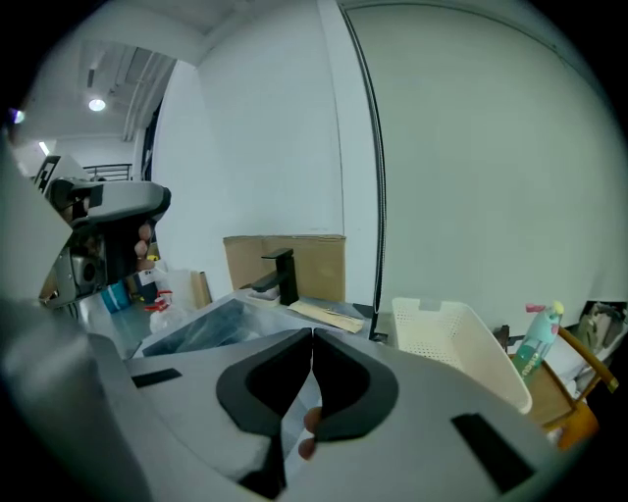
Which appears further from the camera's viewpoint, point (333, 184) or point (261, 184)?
point (261, 184)

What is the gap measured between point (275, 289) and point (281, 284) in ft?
0.20

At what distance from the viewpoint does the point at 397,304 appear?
1.322 ft

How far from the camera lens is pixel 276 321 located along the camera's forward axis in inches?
16.40

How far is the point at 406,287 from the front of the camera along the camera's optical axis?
57.7 cm

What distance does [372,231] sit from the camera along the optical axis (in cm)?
39.6

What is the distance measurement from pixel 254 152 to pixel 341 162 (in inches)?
15.31

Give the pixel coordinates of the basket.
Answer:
(451, 348)

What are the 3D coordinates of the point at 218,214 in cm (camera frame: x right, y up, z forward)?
(-50.8, 20.8, 68.5)

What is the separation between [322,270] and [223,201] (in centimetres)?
60.3

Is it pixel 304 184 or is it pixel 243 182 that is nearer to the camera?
pixel 304 184

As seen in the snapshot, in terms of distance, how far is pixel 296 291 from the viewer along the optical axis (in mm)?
463

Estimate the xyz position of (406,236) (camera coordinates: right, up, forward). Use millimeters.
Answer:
(368, 68, 537)

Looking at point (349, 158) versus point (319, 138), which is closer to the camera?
point (349, 158)

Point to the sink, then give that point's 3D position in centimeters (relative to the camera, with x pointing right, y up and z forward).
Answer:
[212, 324], at (-33.9, -23.3, 40.5)

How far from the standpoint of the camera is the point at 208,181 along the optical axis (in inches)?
26.59

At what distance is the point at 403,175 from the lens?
1.592ft

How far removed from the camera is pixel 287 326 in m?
0.40

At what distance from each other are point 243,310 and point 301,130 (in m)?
0.67
